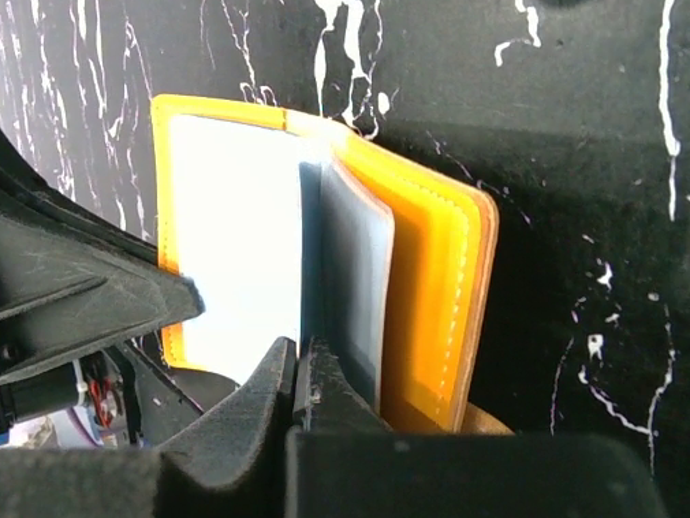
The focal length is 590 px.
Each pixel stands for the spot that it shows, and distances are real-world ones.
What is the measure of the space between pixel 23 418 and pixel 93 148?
0.209 m

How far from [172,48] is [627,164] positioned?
0.187 m

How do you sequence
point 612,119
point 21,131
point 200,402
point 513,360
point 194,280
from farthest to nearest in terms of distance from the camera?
point 21,131
point 200,402
point 194,280
point 513,360
point 612,119

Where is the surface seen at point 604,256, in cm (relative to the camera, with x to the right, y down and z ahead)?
(4.6, 0.0, 10.6)

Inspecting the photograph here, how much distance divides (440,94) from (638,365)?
67 millimetres

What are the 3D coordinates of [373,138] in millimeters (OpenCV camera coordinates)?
(7, -30, 149)

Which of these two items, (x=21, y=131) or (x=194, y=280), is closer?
(x=194, y=280)

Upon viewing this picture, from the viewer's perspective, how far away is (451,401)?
0.382 feet

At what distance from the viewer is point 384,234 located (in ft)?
0.393

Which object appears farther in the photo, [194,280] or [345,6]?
[194,280]

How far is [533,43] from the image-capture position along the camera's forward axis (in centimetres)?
11.0

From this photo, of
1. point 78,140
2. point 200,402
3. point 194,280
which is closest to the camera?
point 194,280

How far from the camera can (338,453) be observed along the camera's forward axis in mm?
33

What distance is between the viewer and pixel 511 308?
124 mm

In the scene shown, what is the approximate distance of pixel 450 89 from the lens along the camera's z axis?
12.7 cm

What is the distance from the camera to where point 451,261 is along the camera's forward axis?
112mm

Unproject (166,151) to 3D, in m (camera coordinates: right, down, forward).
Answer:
(-0.061, -0.037, 0.202)

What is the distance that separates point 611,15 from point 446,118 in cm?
3.9

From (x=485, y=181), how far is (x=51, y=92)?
37.3 cm

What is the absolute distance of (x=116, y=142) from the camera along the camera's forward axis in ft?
1.013

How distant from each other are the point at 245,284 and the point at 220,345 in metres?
0.029

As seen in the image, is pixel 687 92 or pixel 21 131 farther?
pixel 21 131

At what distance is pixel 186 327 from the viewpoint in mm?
218
